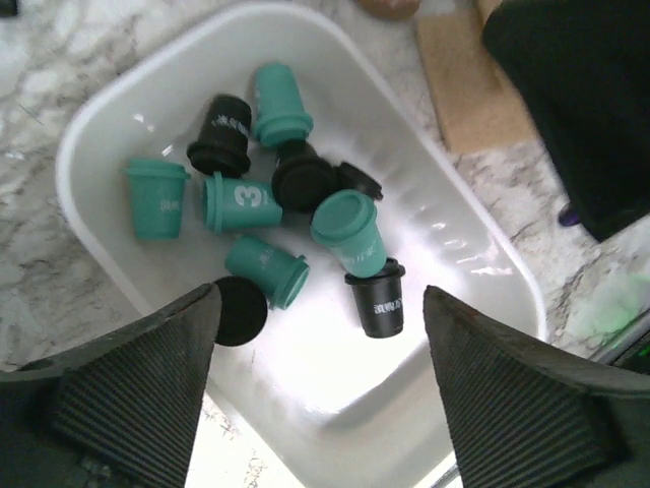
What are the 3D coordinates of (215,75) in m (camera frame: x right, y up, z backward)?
(-0.061, 0.096, -0.223)

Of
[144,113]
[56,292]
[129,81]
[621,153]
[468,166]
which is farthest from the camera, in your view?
[468,166]

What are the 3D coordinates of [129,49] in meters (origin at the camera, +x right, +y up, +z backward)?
(-0.122, 0.122, -0.246)

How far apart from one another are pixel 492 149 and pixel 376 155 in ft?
0.285

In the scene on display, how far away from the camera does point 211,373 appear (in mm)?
196

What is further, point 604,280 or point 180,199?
point 604,280

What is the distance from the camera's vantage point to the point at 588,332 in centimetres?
28.0

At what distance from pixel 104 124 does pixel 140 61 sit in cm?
8.1

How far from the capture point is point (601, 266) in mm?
284

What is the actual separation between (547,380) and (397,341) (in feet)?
0.637

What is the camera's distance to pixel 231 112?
0.227 meters

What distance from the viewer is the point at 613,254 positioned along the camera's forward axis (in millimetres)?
287

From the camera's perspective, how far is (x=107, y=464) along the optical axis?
2.98 inches

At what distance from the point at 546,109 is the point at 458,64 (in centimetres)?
18.5

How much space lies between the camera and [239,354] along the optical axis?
0.239 metres

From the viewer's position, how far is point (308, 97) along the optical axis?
0.256 m

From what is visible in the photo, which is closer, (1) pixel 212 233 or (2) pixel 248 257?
(2) pixel 248 257

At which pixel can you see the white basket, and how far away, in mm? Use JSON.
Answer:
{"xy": [76, 142], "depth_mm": 179}
